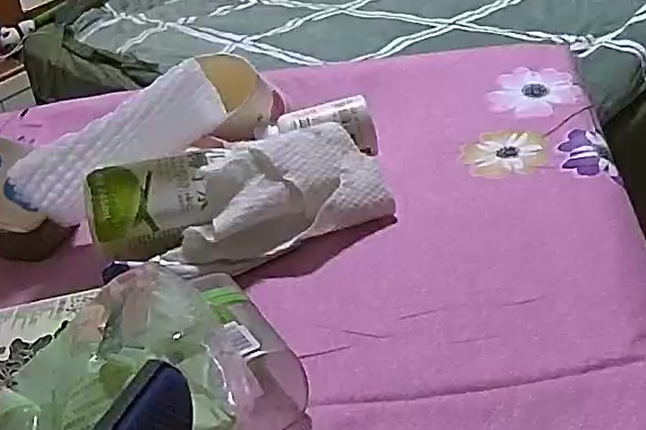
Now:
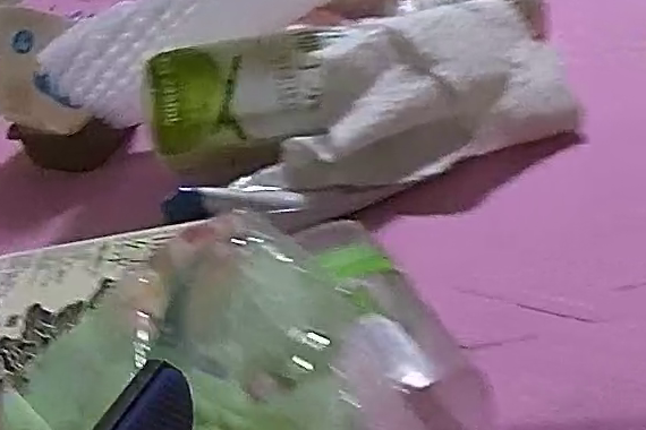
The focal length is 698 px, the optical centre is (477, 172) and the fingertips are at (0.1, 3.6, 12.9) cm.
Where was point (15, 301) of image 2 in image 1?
[1, 339]
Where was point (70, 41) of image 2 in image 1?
[32, 161]
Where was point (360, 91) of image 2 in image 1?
[233, 193]
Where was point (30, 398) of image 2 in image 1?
[18, 391]
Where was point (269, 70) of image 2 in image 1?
[171, 181]
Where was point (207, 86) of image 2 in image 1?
[129, 193]
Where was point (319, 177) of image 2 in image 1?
[207, 254]
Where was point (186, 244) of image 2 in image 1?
[119, 285]
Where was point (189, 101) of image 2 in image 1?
[116, 204]
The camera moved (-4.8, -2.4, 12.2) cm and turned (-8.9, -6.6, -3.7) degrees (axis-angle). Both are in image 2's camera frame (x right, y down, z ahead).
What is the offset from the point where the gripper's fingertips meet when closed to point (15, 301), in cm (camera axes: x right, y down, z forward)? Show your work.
Match in image 1: (1, 339)
Lens distortion: too large to triangulate
Depth ≈ 21.6 cm
Right of the camera ≈ -17.3 cm
Down from the camera ≈ 4.8 cm
Offset = (right, down, depth) - fingertips = (-17.3, 4.8, 21.6) - (0.1, 3.6, 12.9) = (-17.4, 1.2, 8.7) cm
Between the fingers? no
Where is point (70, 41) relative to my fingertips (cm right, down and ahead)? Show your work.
Match in image 1: (32, 161)
Lens distortion: too large to triangulate
Depth ≈ 26.1 cm
Right of the camera ≈ -17.6 cm
Down from the camera ≈ -5.7 cm
Offset = (right, down, depth) - fingertips = (-17.6, -5.7, 26.1) - (0.1, 3.6, 12.9) = (-17.7, -9.3, 13.2) cm
Between the fingers? no
